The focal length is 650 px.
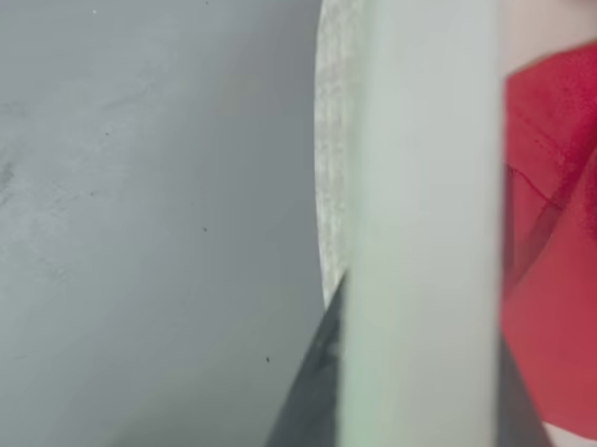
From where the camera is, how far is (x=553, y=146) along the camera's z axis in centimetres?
22.5

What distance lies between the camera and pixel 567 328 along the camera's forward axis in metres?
0.209

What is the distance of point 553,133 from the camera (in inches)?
8.88

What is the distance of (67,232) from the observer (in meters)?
0.276

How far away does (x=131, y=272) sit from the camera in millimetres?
280

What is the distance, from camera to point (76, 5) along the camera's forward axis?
265mm

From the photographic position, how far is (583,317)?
8.15 inches

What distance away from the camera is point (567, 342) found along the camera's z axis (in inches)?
8.22

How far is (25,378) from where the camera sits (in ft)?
0.923
